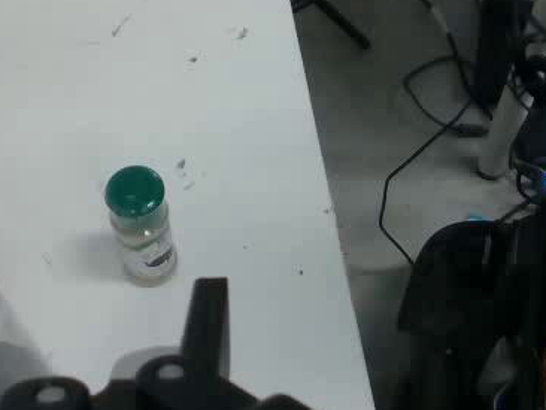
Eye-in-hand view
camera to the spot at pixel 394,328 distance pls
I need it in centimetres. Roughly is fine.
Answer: Approximately 120 cm.
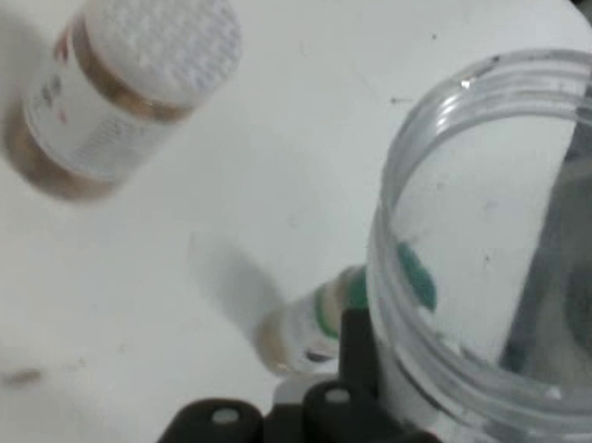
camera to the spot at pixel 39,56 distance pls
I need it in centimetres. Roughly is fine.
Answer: Approximately 49 cm.
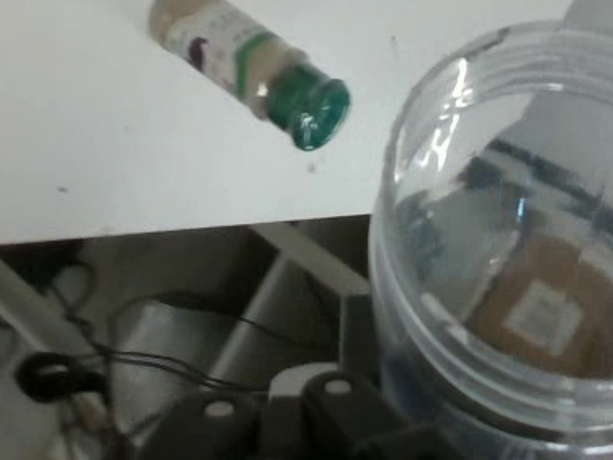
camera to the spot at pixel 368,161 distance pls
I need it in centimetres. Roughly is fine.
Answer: Approximately 74 cm.
